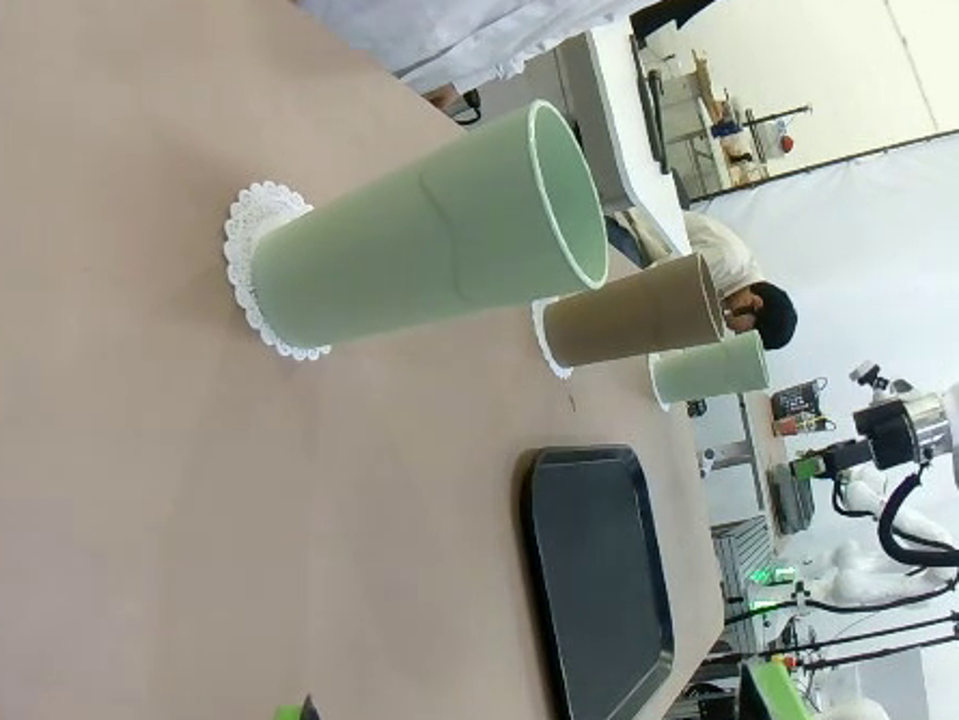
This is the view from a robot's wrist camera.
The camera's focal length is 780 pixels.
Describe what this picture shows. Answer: A sideways view of a table with cups standing on white lacy doilies next to a dark tray, with a person and robot arms in the background.
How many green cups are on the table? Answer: There are two green cups.
For a 16 centimetres opening, is the brown cup at x=636, y=315 narrow enough? Answer yes or no. Answer: Yes
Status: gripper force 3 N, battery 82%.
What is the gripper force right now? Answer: 3 N
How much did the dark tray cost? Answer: Can't tell from the photo.
